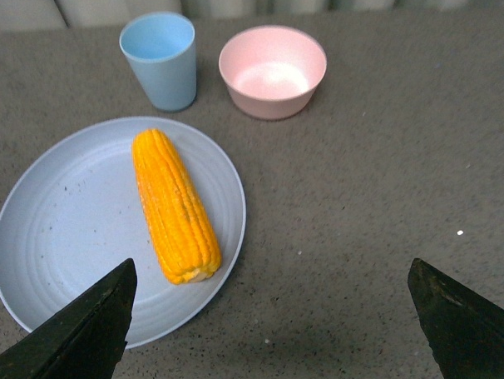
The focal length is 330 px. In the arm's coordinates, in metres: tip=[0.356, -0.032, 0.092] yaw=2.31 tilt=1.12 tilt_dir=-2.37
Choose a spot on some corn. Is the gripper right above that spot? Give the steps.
Corn: pixel (183, 236)
Where the gripper would land: (261, 359)
Offset right in the picture ≈ -0.059 m
Offset up in the picture ≈ 0.079 m
Picture right, in the arm's axes = (cos(yaw), sin(yaw)) = (cos(2.31), sin(2.31)) = (-0.674, 0.739)
Picture up, in the arm's axes = (-sin(yaw), cos(yaw)) = (-0.739, -0.674)
Move = offset right · picture right + offset up · picture up = -0.059 · (-0.674, 0.739) + 0.079 · (-0.739, -0.674) = (-0.019, -0.097) m
Target = tip + move = (0.356, -0.032) + (-0.019, -0.097) = (0.337, -0.129) m
Length of the move = √((-0.019)² + (-0.097)²) = 0.099 m
Lined up (within 0.02 m)? 0.099 ≥ 0.02, so no
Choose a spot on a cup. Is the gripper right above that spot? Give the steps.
Cup: pixel (157, 41)
Where the gripper would land: (261, 359)
Offset right in the picture ≈ -0.108 m
Offset up in the picture ≈ 0.309 m
Picture right, in the arm's axes = (cos(yaw), sin(yaw)) = (cos(2.31), sin(2.31)) = (-0.674, 0.739)
Picture up, in the arm's axes = (-sin(yaw), cos(yaw)) = (-0.739, -0.674)
Move = offset right · picture right + offset up · picture up = -0.108 · (-0.674, 0.739) + 0.309 · (-0.739, -0.674) = (-0.156, -0.288) m
Target = tip + move = (0.356, -0.032) + (-0.156, -0.288) = (0.200, -0.320) m
Length of the move = √((-0.156)² + (-0.288)²) = 0.328 m
Lined up (within 0.02 m)? 0.328 ≥ 0.02, so no
